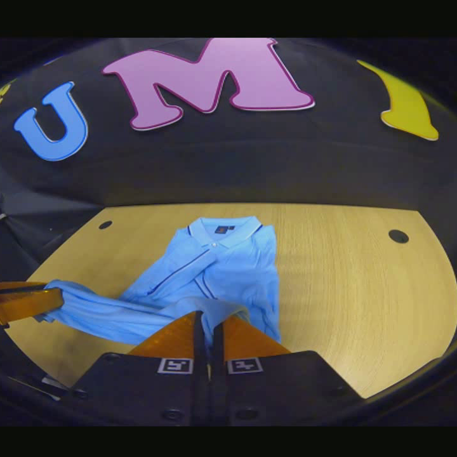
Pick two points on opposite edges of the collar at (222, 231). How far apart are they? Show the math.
Physical size ≈ 15.4 cm
Endpoints: (190, 233), (254, 231)
Size in the image = √((254 - 190)² + (233 - 231)²) = 64 px
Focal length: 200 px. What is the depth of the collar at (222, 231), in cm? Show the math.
Distance = focal length · physical size / size in the image = 200 · 15.4 / 64 = 48.1 cm
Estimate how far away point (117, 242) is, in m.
0.56
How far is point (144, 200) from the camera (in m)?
0.65
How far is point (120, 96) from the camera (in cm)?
32.7
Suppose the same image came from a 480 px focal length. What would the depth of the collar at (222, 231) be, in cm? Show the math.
Distance = focal length · physical size / size in the image = 480 · 15.4 / 64 = 115.5 cm
